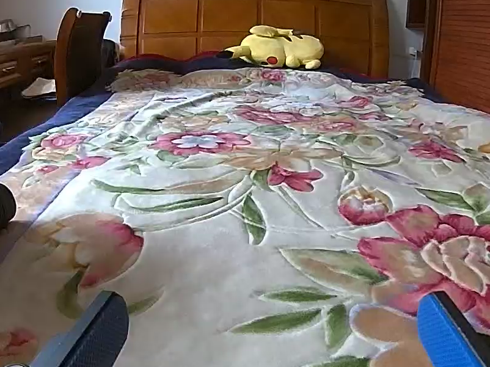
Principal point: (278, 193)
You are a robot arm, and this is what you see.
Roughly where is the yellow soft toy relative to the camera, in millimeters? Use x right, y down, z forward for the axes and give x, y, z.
(17, -659, 1601)

